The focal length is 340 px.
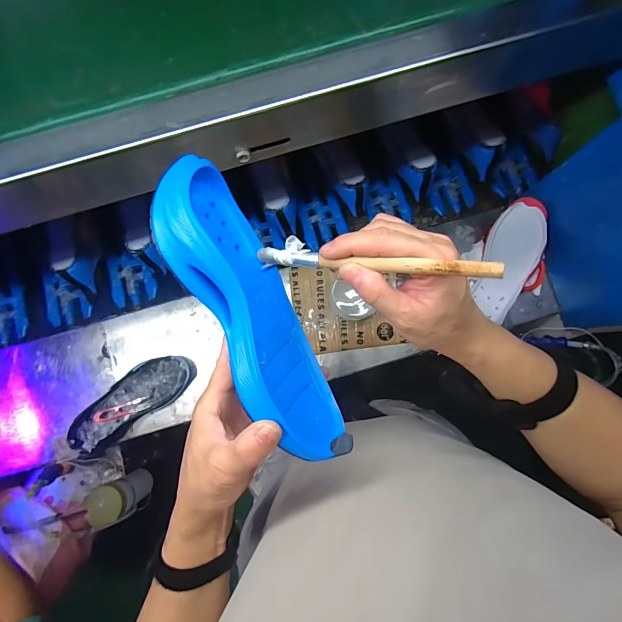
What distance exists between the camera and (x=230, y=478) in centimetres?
24.9

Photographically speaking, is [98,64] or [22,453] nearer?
[98,64]

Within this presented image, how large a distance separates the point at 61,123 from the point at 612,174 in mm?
718

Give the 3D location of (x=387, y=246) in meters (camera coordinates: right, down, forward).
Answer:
(0.052, -0.044, 0.233)

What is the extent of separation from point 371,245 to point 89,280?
2.243 feet

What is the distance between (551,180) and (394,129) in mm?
319

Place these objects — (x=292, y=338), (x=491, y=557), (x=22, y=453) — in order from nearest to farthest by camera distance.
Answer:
(x=491, y=557), (x=292, y=338), (x=22, y=453)

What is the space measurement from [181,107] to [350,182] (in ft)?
1.33

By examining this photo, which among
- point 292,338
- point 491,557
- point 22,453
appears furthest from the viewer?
point 22,453

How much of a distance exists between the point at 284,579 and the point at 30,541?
0.82 meters

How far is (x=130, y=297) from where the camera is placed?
747mm

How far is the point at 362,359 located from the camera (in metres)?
0.67

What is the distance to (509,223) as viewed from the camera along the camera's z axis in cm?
66.4

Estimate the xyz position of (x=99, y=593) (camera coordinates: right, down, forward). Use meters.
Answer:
(-0.514, 0.688, 0.836)

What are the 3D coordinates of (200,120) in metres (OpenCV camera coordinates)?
(-0.102, -0.176, 0.317)

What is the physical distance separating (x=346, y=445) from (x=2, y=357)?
799 millimetres

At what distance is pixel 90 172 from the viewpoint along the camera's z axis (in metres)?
0.69

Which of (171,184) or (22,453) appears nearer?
(171,184)

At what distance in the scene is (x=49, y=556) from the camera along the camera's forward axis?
75.9 centimetres

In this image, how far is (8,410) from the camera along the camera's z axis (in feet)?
2.26

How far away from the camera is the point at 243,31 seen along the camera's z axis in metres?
0.33

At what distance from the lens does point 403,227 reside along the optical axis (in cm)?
25.0

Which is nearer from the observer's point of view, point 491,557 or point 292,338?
point 491,557
